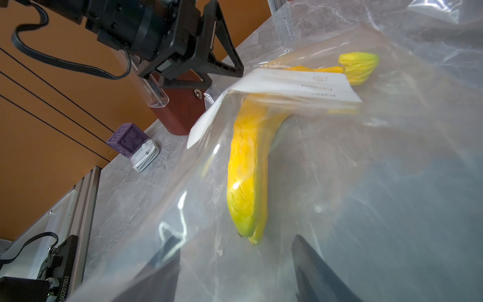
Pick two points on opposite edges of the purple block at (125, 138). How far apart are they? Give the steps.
Real size: about 6.1 cm
Edges: (117, 130), (137, 149)
Size in pixels = sqrt((137 - 117)^2 + (149 - 130)^2) = 28 px
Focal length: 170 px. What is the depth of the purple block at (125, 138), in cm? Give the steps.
Distance from the camera = focal length * real size / size in pixels = 170 * 6.1 / 28 = 37.0 cm
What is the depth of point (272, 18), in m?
0.50
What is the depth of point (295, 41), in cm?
35.3
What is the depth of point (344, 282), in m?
0.12
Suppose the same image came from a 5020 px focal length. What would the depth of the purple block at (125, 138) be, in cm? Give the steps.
Distance from the camera = focal length * real size / size in pixels = 5020 * 6.1 / 28 = 1093.6 cm
